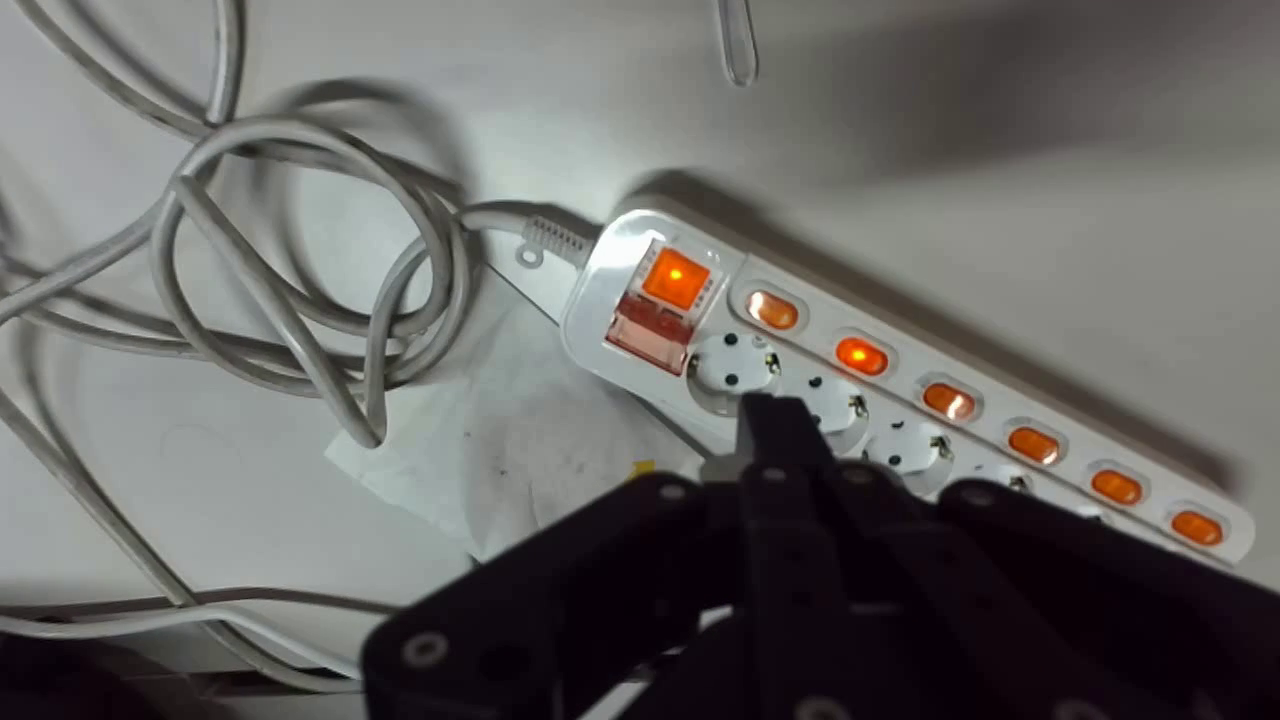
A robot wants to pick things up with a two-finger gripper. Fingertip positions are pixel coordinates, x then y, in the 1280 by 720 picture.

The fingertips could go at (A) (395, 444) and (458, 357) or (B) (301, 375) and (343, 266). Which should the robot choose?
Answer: B

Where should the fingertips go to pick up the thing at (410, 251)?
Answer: [[227, 106], [280, 173]]

